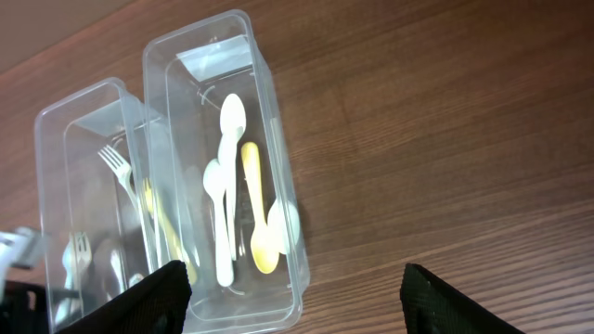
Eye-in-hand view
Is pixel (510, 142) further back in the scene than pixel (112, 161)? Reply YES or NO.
NO
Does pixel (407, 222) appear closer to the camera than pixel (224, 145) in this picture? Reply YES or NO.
YES
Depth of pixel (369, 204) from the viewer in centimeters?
It's 34.6 centimetres away.
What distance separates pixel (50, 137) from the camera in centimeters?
Looks like 36.2 centimetres.
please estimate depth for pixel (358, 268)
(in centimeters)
I'd say 33.5 centimetres.
